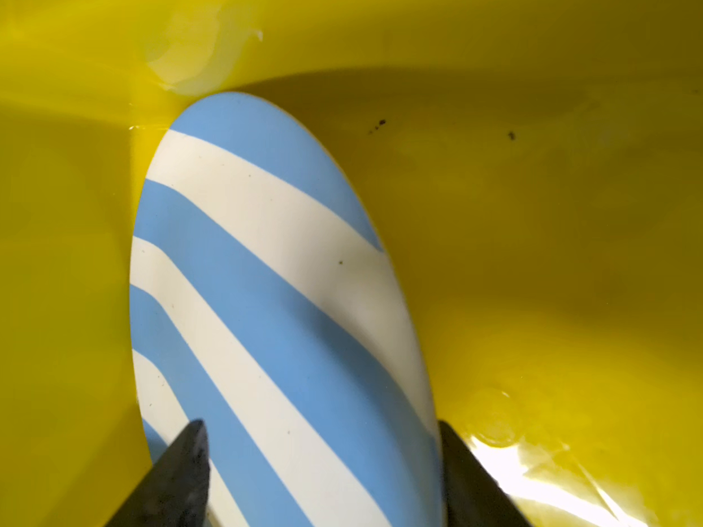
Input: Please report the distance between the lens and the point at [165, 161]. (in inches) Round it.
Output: Depth: 7in.
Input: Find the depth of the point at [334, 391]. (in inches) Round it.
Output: 5in or so.
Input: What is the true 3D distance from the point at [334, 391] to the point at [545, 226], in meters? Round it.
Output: They're about 0.08m apart.
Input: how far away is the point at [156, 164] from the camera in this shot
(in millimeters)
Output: About 171mm from the camera.
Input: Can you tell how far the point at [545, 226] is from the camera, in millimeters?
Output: That's 124mm.
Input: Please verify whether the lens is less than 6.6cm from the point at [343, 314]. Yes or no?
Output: No
